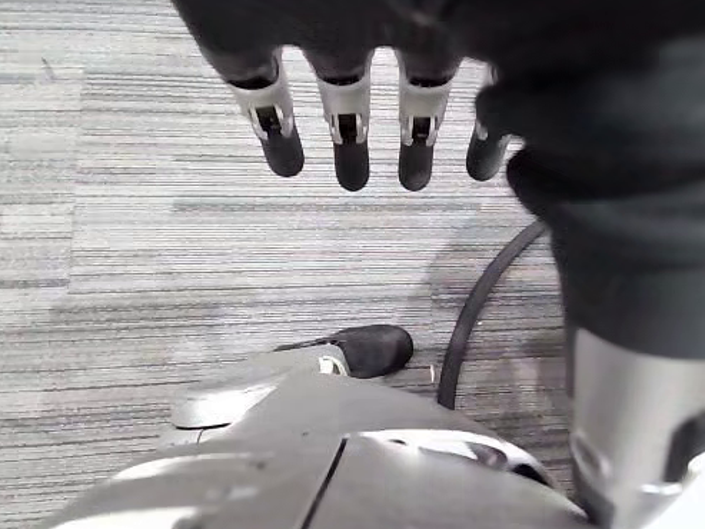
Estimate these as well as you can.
farther from viewpoint point 0,73 vs point 265,106	Point 0,73
farther from viewpoint point 190,328 vs point 508,113	Point 190,328
farther from viewpoint point 268,499 vs point 95,56	Point 95,56
